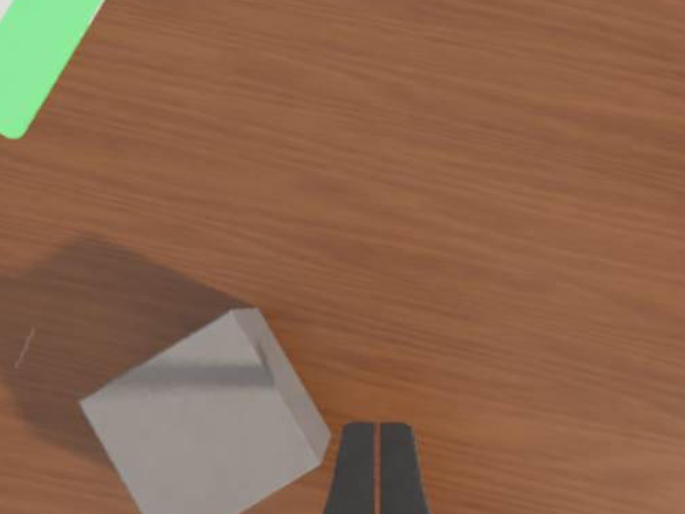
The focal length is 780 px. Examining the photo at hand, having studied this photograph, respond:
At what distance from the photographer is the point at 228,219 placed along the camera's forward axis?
20.7 centimetres

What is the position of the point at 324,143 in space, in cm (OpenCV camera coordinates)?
(-0.5, -3.0, 20.7)

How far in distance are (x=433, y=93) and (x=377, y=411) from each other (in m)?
0.085

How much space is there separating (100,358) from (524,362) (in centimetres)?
11.0

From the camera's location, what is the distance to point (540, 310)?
0.661 ft

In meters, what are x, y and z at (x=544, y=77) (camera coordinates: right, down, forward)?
(0.054, -0.048, 0.205)

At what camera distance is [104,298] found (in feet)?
0.680

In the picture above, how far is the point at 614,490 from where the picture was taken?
0.198 metres

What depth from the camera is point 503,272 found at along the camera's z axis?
0.203 meters

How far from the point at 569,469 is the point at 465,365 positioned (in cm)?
3.7

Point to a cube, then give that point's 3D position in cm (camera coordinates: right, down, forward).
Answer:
(207, 426), at (-2.8, 3.6, 16.6)

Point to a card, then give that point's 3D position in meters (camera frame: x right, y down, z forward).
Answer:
(17, 7), at (-0.087, -0.067, 0.212)

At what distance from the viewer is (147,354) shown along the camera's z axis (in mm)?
206

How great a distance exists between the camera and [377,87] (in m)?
0.207

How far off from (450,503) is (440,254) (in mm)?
64

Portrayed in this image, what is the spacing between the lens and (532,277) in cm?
20.2
